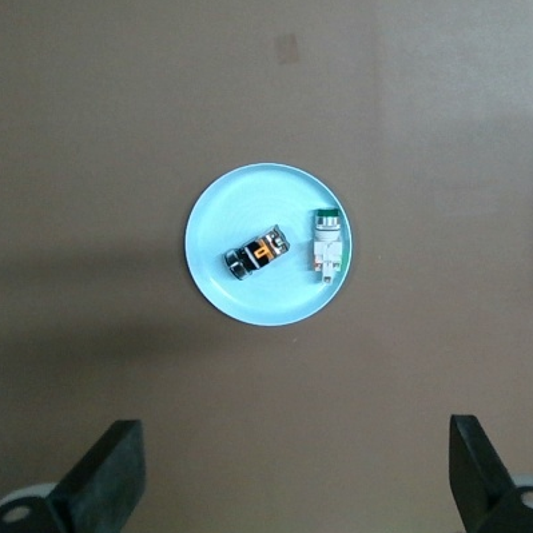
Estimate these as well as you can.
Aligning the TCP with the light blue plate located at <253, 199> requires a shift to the left.
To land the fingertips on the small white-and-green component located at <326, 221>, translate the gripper 0.2 centimeters to the right, 3.9 centimeters up and 40.5 centimeters forward.
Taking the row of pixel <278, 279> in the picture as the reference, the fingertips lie below it.
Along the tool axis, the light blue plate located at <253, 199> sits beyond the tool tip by 42.3 centimeters.
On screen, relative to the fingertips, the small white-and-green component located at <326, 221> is higher.
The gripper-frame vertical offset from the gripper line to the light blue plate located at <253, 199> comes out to 6.2 centimeters up.
